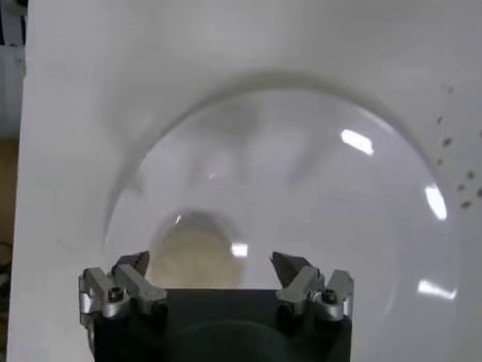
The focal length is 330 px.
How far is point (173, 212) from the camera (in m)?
0.296
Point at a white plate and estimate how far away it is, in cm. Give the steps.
Pixel: (283, 161)
Edge pixels: (150, 150), (458, 274)
Apparent size = √((458 − 150)² + (274 − 150)²) = 332 px
Actual size ≈ 31.2 cm
Depth = focal length × actual size ÷ apparent size = 330 × 31.2 ÷ 332 = 31.0 cm
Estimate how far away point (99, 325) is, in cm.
14.0
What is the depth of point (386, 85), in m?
0.309
